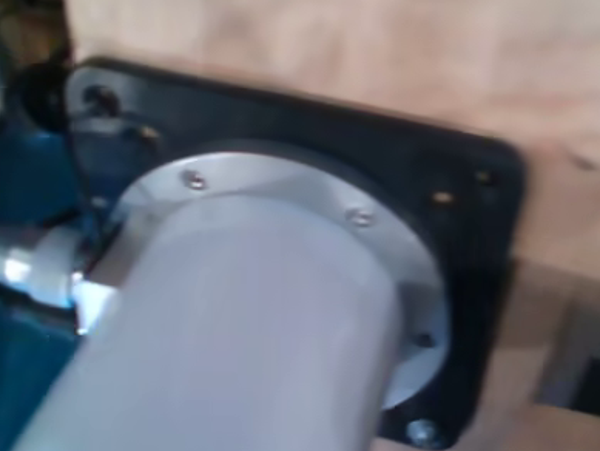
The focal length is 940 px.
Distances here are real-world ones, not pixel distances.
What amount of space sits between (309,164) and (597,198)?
0.286 feet

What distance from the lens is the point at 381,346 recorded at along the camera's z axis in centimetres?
28.4

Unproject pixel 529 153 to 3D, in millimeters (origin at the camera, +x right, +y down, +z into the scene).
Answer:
(68, -21, 276)

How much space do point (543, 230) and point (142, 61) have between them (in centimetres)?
13.6

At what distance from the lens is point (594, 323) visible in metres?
0.311

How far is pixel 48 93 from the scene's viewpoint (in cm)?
31.3

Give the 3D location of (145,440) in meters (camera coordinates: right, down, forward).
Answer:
(-0.036, 0.050, 0.221)

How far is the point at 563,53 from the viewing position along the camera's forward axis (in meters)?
0.252

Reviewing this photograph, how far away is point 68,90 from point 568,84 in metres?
0.155

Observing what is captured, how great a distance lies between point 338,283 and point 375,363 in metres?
0.027

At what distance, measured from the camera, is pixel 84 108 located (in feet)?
1.003

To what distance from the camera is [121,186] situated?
0.320m

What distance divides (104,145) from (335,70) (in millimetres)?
86

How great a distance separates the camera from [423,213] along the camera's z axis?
0.971ft

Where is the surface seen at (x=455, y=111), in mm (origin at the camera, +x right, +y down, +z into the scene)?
(46, -33, 273)

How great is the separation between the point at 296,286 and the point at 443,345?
73 mm

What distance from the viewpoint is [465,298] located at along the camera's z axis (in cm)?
31.6

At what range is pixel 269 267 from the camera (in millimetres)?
267
